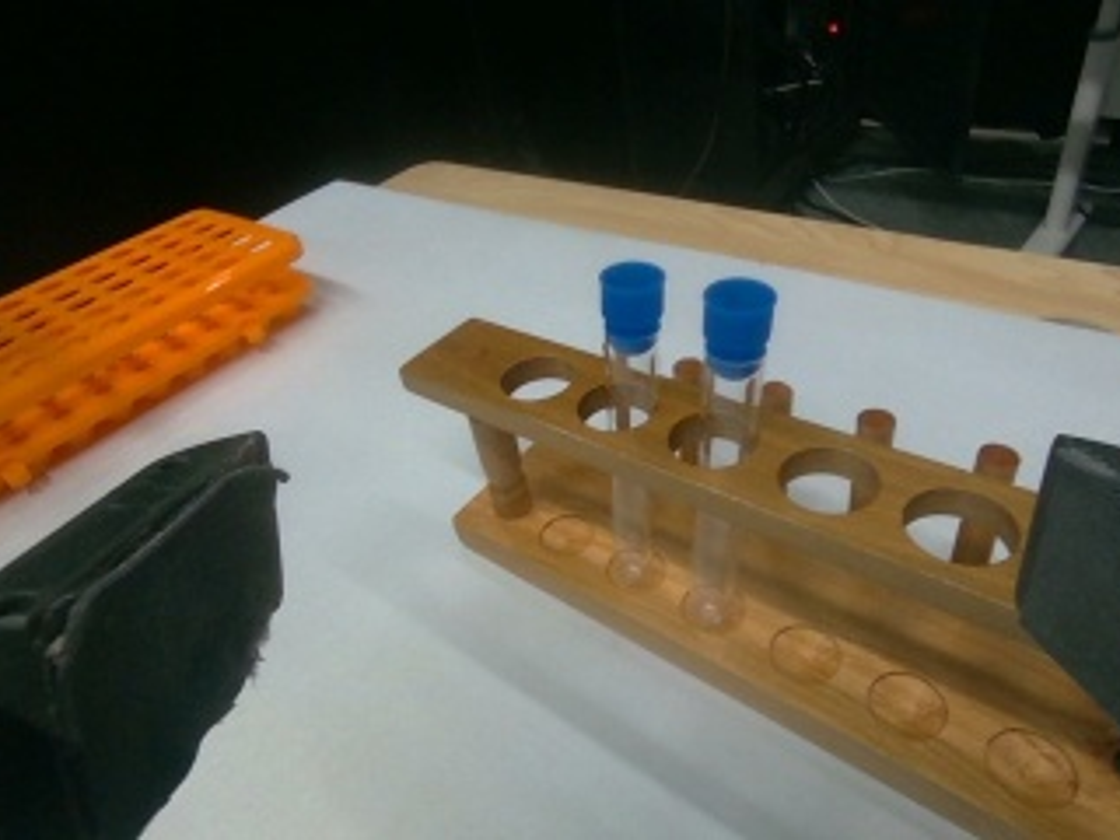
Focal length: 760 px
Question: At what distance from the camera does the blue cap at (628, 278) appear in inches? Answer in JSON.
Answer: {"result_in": 7.3}

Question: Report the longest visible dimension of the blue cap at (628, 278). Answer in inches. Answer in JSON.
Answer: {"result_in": 0.8}

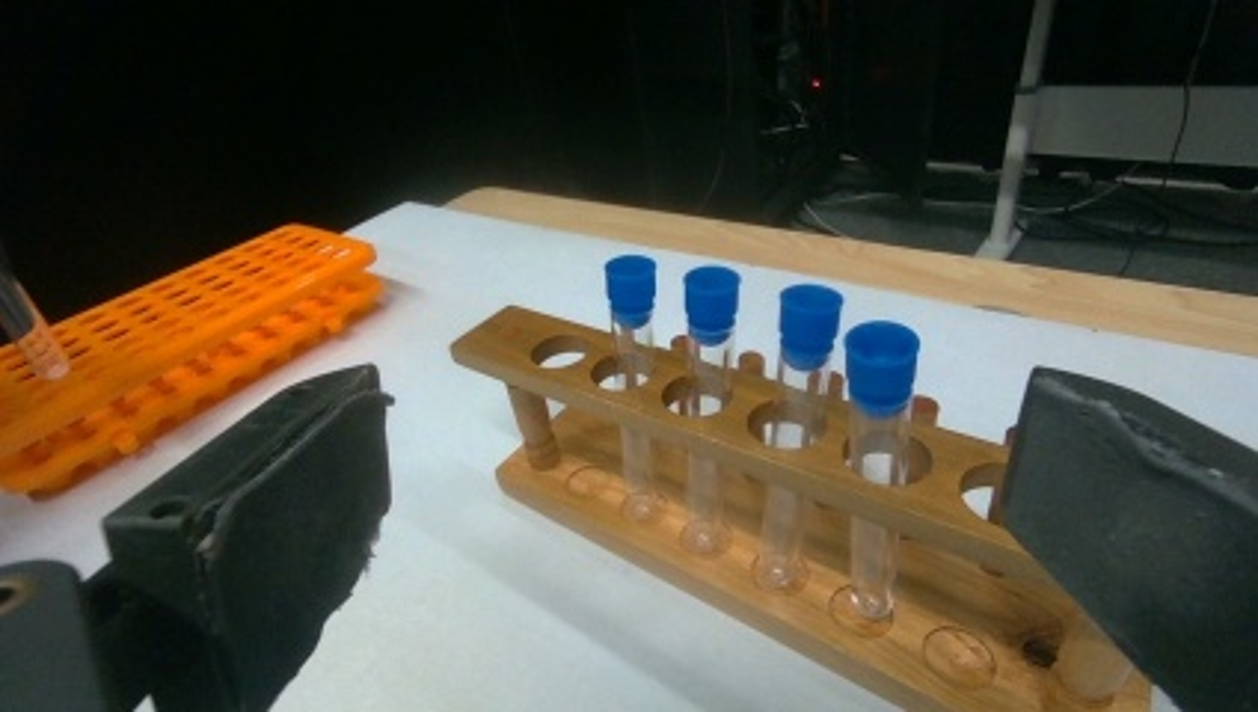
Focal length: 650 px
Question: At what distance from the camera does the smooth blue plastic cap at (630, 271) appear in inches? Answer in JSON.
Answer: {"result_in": 7.8}

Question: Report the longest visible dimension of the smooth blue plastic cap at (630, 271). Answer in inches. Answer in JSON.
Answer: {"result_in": 0.9}

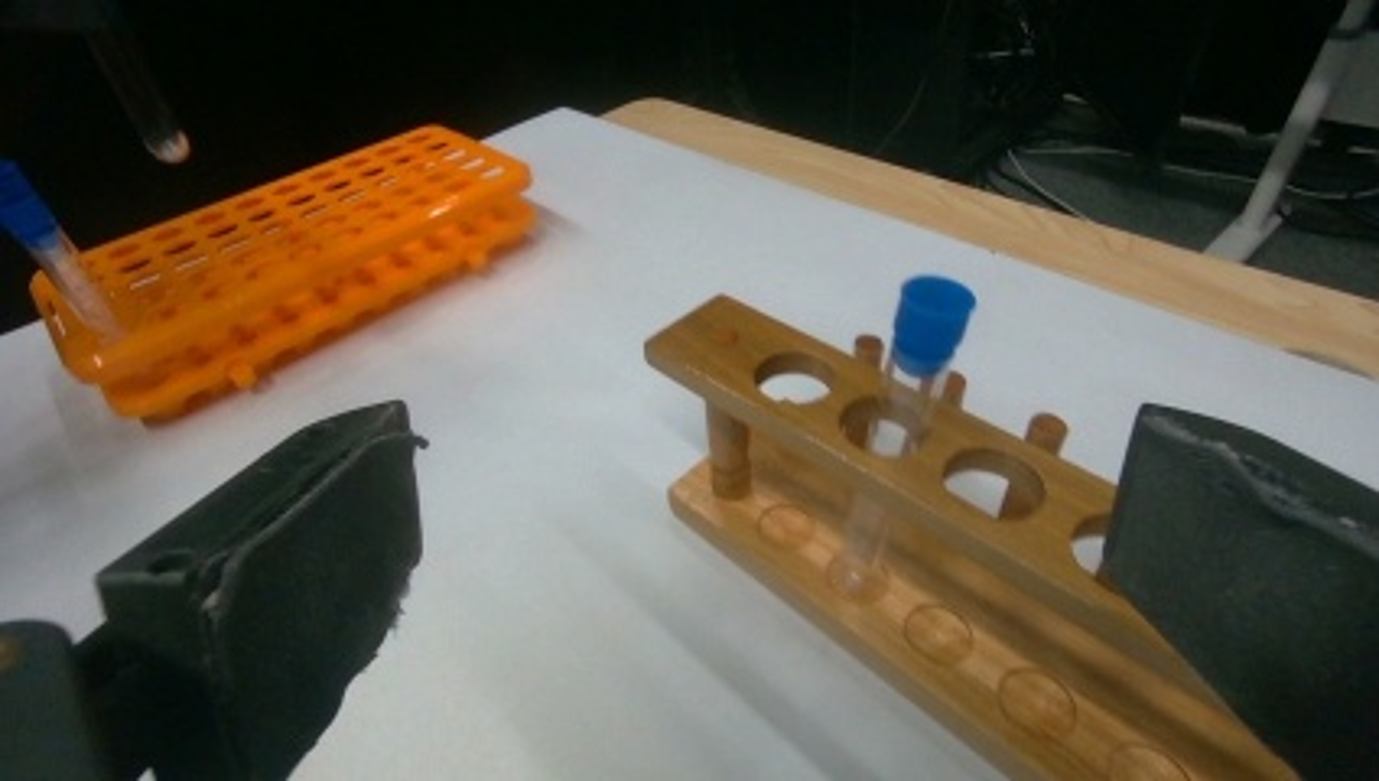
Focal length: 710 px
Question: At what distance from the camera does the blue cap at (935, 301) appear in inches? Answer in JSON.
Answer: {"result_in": 6.0}

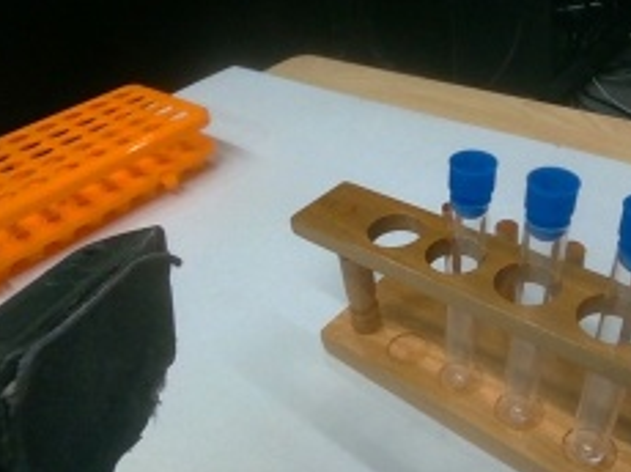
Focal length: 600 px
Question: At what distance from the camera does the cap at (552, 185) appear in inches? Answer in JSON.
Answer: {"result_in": 7.1}

